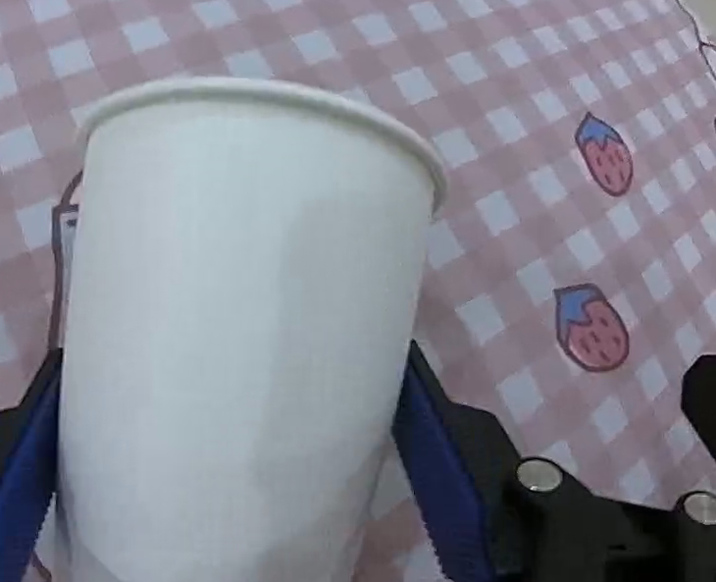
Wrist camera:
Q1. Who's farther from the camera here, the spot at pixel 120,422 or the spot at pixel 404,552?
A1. The spot at pixel 404,552, by depth.

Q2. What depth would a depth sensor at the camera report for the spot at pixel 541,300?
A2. It's 176 mm away.

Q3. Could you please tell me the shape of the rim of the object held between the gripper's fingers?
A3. Round, like a circle

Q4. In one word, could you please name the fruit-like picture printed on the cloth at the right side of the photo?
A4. Strawberry

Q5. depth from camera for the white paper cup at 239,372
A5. That's 78 mm.

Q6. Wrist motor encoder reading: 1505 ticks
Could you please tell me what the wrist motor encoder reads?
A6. The wrist motor encoder reads 1505 ticks.

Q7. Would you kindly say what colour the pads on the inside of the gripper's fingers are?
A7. The gripper's pads are dark blue.

